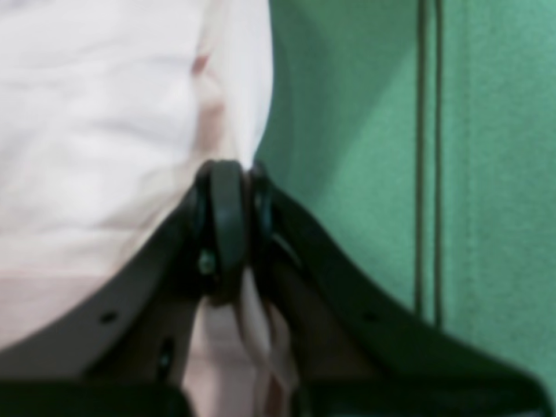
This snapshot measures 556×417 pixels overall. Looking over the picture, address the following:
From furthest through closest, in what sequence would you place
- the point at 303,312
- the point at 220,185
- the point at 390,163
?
1. the point at 390,163
2. the point at 220,185
3. the point at 303,312

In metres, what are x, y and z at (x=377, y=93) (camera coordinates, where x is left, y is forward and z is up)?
(-0.038, 0.128, 0.044)

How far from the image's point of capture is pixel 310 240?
0.269ft

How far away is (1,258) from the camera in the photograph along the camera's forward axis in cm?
11.5

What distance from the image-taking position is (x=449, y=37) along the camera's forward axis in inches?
5.25

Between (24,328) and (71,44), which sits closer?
(24,328)

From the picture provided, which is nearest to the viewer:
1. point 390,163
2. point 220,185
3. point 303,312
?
point 303,312

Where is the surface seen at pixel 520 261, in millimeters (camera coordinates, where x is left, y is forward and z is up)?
(-82, 118, -18)

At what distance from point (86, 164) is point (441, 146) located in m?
0.14

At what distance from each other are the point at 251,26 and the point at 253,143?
48 millimetres

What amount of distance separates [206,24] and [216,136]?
52mm

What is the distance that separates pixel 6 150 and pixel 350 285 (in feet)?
0.48

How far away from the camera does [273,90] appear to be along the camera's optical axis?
0.12m

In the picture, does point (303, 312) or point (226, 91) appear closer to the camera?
point (303, 312)

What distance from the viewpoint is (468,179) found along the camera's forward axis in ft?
0.40

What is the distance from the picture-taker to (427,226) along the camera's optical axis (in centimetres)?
11.9

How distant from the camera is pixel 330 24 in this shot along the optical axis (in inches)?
5.22

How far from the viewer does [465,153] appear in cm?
12.4

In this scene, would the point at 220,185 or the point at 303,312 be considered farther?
the point at 220,185

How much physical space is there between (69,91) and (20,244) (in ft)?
0.22

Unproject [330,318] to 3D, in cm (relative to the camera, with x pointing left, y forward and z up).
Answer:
(-1.0, 6.3, -2.1)

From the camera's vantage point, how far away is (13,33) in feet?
0.43
